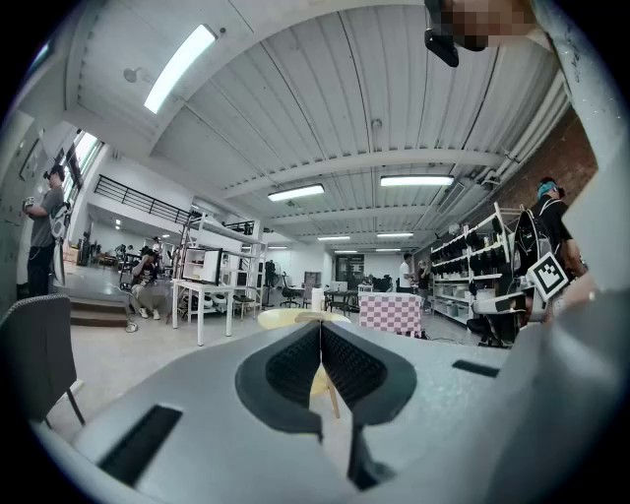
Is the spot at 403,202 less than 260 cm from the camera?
no
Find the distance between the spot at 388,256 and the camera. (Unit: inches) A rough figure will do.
201
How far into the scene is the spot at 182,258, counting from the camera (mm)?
2016
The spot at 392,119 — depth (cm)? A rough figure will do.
139
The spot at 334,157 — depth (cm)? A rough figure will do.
220
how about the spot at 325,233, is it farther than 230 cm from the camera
yes
